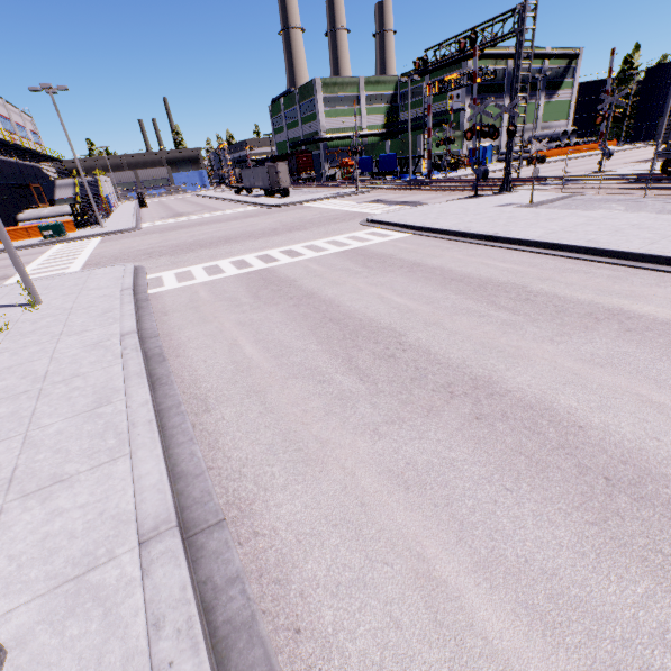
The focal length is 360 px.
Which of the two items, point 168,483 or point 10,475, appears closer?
point 168,483

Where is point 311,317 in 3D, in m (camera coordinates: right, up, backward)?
(-0.54, 0.41, -8.30)

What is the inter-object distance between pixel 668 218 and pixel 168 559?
53.6 ft

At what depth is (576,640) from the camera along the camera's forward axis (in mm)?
2441

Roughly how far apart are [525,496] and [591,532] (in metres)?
0.56

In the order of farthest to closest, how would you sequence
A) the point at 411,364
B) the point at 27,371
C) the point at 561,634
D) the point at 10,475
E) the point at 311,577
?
1. the point at 27,371
2. the point at 411,364
3. the point at 10,475
4. the point at 311,577
5. the point at 561,634

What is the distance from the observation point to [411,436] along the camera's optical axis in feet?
14.5

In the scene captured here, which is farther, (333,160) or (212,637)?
(333,160)

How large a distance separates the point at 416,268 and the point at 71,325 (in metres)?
9.35

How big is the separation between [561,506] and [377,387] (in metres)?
2.73

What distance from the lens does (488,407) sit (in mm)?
4769

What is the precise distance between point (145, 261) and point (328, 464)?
16.1 metres

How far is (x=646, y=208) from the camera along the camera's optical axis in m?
14.8

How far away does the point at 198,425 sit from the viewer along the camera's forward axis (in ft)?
16.8

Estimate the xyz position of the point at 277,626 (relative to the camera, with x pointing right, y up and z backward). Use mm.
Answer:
(-450, -2246, -2722)

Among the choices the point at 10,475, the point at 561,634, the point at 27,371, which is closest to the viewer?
the point at 561,634

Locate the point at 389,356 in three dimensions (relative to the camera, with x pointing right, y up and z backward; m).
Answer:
(0.95, -0.38, -6.28)

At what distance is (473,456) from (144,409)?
4.43 meters

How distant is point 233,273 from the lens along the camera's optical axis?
42.2 ft

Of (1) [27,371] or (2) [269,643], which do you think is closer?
(2) [269,643]

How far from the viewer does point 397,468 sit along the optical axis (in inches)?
158

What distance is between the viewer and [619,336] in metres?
6.03

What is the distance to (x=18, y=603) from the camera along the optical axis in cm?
285
